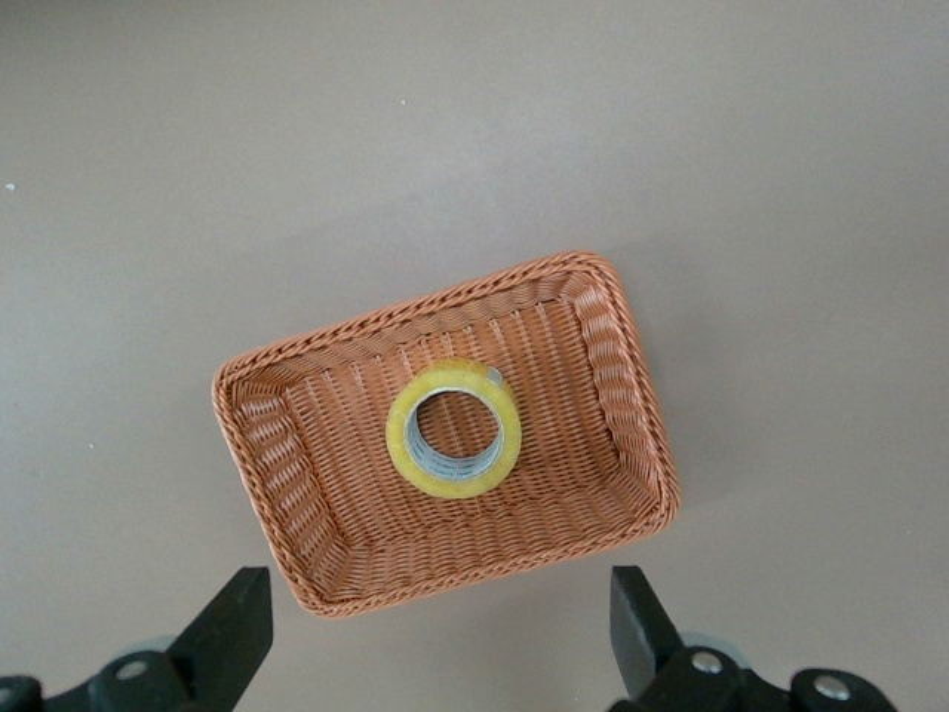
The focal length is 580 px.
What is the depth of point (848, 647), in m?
0.544
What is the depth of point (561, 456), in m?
0.522
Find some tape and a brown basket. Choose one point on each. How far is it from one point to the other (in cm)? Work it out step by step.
Tape: pixel (442, 475), depth ≈ 48.2 cm
Brown basket: pixel (361, 542), depth ≈ 54.6 cm
Difference in the image plane ≈ 11.2 cm
Depth difference = 54.6 − 48.2 = 6.4 cm
Straight-line distance = √(difference in the image plane² + depth difference²) = √(11.2² + 6.4²) = 12.9 cm
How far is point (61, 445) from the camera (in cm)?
54.6
